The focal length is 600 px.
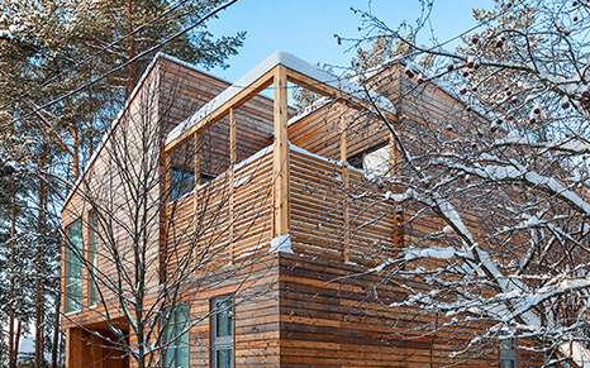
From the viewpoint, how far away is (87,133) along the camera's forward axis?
18.3 metres

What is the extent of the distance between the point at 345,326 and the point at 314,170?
87.0 inches

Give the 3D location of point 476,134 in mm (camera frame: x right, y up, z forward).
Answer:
(1868, 502, 6333)

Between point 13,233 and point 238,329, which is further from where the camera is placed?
point 13,233

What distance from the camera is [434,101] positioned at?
36.7ft

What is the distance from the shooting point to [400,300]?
904cm

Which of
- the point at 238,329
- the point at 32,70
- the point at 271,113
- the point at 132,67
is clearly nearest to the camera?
the point at 238,329

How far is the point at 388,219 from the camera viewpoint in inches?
362

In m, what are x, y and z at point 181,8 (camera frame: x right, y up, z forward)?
(-3.63, 5.60, 19.46)

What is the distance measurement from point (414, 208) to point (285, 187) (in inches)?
102

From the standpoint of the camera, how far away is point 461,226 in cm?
614

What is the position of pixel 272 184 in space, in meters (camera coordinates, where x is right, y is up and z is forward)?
(-0.30, -0.01, 7.92)

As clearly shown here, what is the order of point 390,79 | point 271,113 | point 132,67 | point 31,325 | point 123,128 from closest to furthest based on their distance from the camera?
point 123,128 < point 390,79 < point 271,113 < point 132,67 < point 31,325

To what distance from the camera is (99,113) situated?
8603 mm

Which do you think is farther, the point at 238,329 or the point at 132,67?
the point at 132,67

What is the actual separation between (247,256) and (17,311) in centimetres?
1799

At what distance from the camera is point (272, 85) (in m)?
8.58

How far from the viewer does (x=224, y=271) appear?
28.3ft

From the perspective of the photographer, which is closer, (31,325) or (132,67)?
(132,67)

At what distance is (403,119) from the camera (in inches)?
331

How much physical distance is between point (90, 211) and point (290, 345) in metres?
6.51

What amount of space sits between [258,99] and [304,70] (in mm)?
3472

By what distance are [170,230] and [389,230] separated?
382 centimetres
